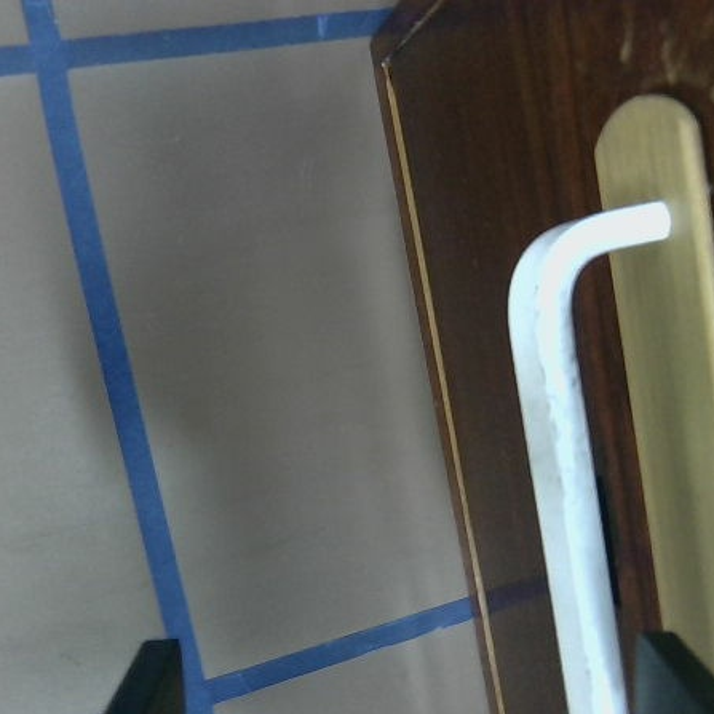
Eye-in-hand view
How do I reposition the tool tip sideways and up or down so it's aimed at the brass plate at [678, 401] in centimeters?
5.7 right; 5.4 up
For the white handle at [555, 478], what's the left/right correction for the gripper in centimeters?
3.0 right
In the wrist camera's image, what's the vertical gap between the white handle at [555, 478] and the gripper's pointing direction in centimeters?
4.0 up
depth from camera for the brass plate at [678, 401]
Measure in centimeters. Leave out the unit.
15.6
